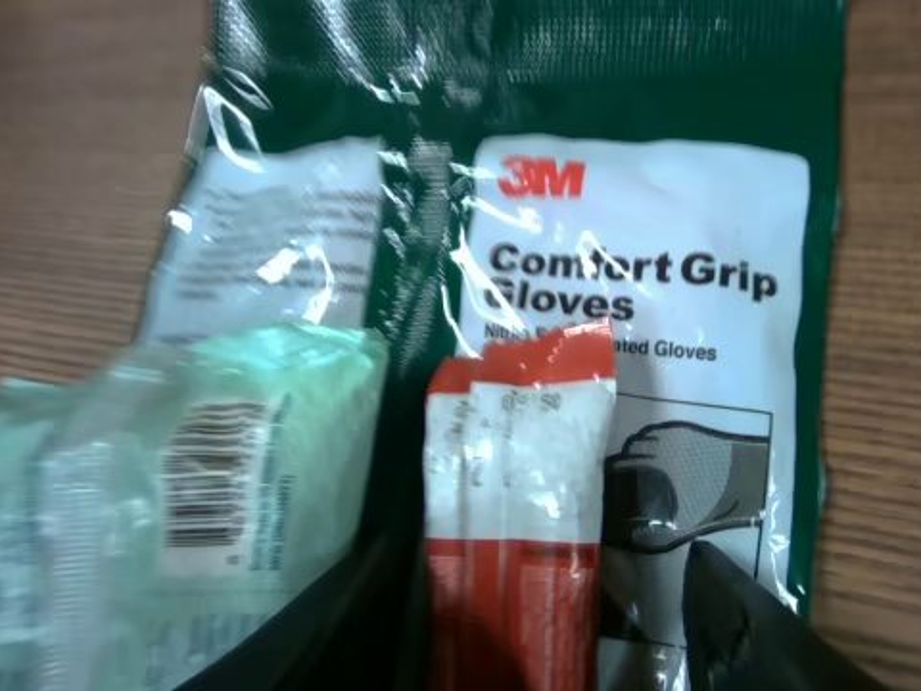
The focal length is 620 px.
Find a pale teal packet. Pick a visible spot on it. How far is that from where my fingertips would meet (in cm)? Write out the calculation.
Where the fingertips would meet: pixel (537, 573), depth ≈ 9.5 cm
Pale teal packet: pixel (206, 463), depth ≈ 9.6 cm
Forward = object depth − fingertip depth = 9.6 − 9.5 = 0.1 cm
Right of the fingertips ≈ -5.1 cm
Down from the fingertips ≈ -1.6 cm
Total distance = √(forward² + right² + down²) = √(0.1² + (-5.1)² + (-1.6)²) = 5.3 cm
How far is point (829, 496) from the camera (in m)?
0.10
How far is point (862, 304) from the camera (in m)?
0.11
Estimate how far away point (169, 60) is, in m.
0.17
